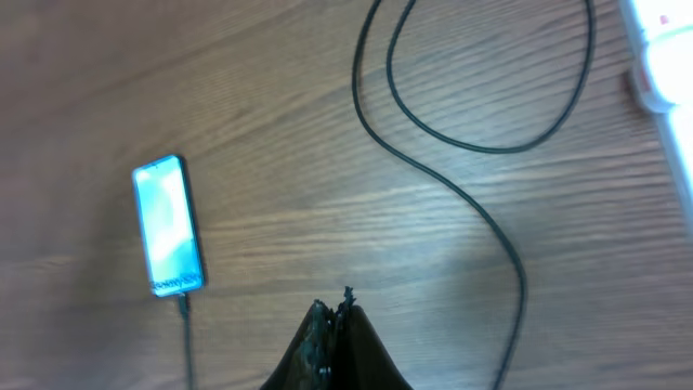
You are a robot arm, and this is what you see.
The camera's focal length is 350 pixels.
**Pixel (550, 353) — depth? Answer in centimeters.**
approx. 28.5cm

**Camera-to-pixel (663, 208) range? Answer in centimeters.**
approx. 26.6cm

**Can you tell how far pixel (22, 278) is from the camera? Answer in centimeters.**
approx. 50.3cm

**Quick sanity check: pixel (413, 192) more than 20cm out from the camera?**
yes

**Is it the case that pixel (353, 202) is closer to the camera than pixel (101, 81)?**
yes

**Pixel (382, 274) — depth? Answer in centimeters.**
approx. 33.3cm

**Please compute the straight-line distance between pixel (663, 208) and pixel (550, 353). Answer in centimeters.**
approx. 14.2cm

